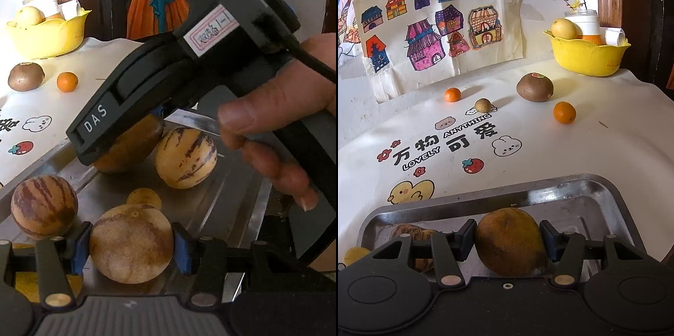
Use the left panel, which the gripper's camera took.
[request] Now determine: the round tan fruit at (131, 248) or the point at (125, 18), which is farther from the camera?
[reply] the point at (125, 18)
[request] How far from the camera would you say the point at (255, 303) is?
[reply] 5.7 centimetres
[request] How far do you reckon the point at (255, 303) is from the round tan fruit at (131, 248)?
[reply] 7.6 centimetres
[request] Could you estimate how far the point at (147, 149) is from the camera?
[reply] 21.0 centimetres
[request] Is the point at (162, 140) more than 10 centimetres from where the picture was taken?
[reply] yes
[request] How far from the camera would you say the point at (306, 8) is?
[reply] 95.3 centimetres
